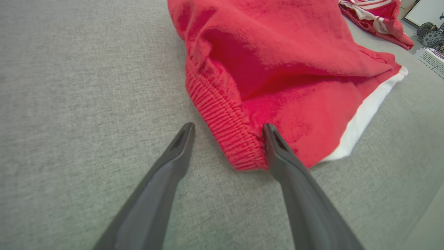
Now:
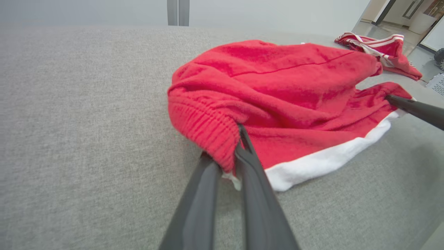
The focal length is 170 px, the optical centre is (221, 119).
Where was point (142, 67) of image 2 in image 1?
[58, 18]
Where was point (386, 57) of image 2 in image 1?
[381, 20]
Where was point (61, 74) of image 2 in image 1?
out of view
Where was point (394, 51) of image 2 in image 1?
[390, 13]
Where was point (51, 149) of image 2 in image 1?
out of view
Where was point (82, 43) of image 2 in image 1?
out of view
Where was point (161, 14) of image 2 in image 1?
out of view
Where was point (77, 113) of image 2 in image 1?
out of view
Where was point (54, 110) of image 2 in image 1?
out of view
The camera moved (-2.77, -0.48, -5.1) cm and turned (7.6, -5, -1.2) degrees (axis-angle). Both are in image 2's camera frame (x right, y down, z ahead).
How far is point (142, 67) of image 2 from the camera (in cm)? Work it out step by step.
Same point in image 1: (58, 18)
Lens distortion: too large to triangulate
Estimated depth ≈ 21.3 cm
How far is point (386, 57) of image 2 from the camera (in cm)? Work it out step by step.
Same point in image 1: (381, 20)
Lens distortion: too large to triangulate
Estimated depth ≈ 36.4 cm
